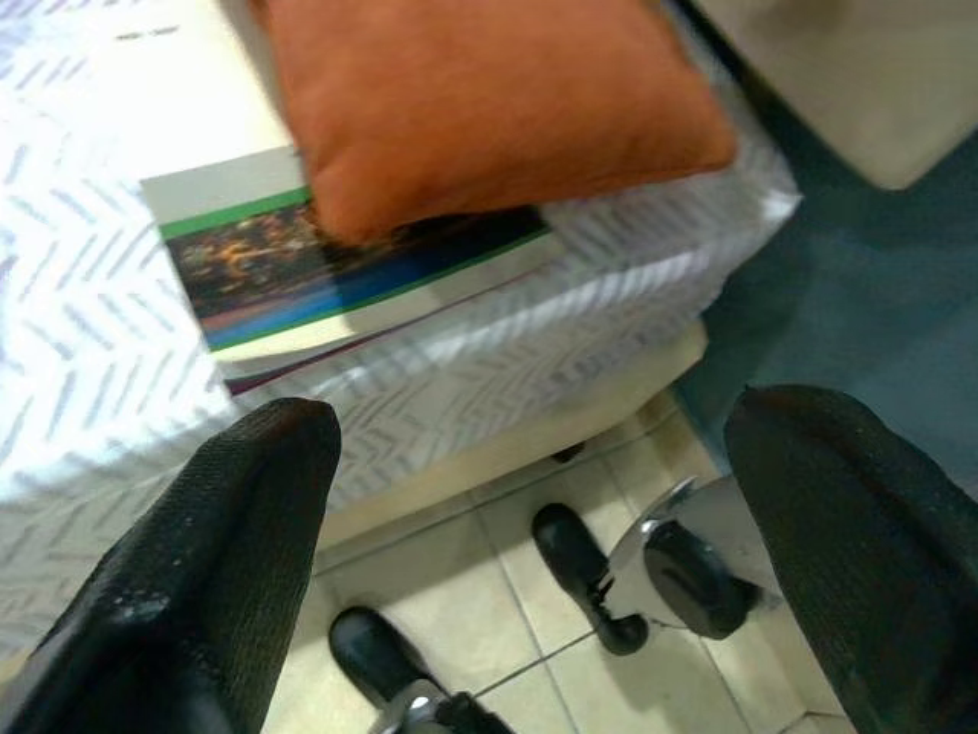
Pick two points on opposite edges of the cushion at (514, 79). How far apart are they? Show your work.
Actual size ≈ 19.5 cm
Endpoints: (290, 125), (678, 46)
Apparent size = √((678 − 290)² + (125 − 46)²) = 396 px
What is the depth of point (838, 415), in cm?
7.9
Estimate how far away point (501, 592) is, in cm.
72.6
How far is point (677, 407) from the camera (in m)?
0.795
